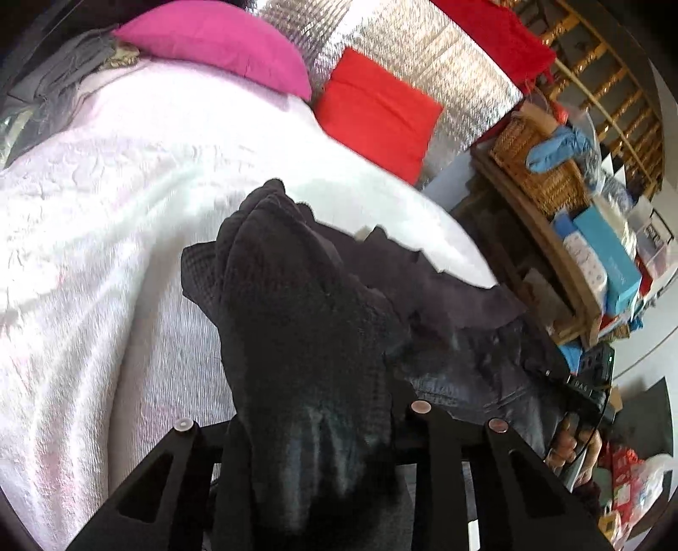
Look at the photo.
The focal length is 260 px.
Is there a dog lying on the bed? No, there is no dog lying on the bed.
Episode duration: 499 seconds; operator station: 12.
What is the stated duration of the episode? 499 seconds.
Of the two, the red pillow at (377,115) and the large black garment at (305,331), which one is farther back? the red pillow
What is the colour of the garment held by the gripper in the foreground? The garment is black.
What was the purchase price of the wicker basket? The price of the wicker basket cannot be determined from the photo.
